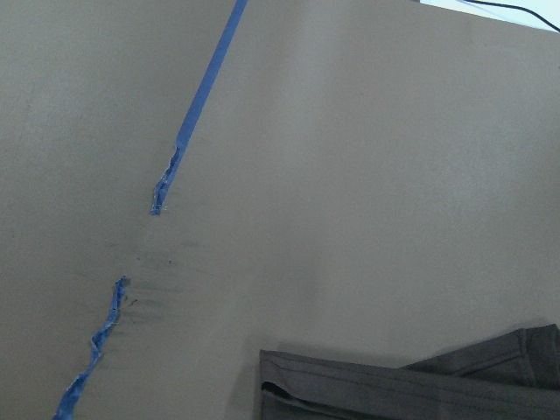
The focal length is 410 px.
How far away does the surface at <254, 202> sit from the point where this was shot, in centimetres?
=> 28.7 centimetres.
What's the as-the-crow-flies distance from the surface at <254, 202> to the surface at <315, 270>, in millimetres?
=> 64 millimetres.
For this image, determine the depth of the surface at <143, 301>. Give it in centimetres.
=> 25.8 centimetres.
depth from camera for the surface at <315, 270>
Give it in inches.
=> 10.6 inches.
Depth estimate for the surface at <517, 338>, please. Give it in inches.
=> 10.0 inches.
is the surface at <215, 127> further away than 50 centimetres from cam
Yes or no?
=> No.
